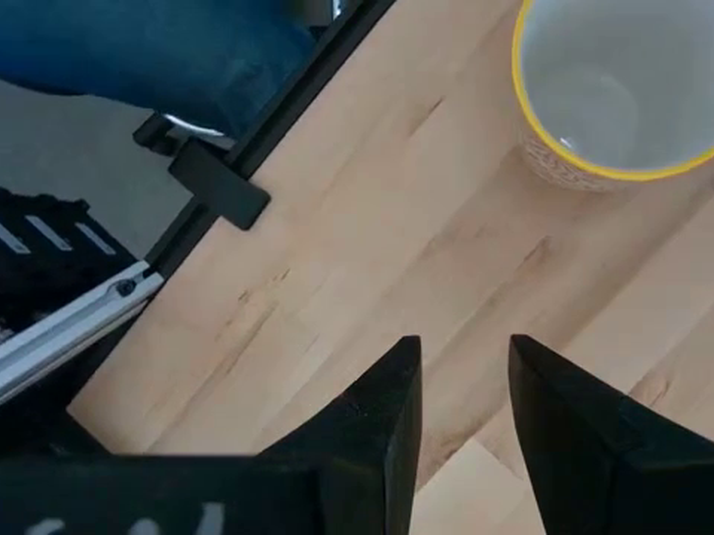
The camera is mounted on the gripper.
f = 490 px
fingertip line-up move for the white patterned mug: Right 10.0 centimeters, up 3.1 centimeters.
the white patterned mug depth along approach from the jaw tips: 17.4 centimeters.
